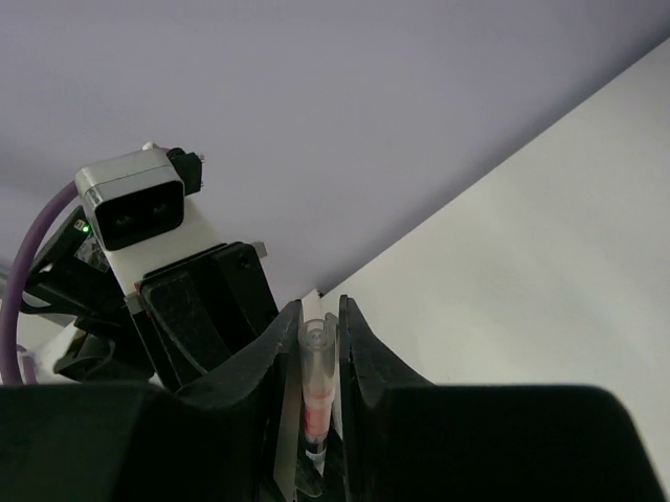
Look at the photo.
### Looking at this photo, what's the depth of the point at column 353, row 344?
Around 0.098m

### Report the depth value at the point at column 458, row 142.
Around 0.604m

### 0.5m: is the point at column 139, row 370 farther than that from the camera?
No

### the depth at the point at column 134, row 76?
Around 0.485m

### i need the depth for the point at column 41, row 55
Around 0.455m

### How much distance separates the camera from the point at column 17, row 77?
Around 0.463m

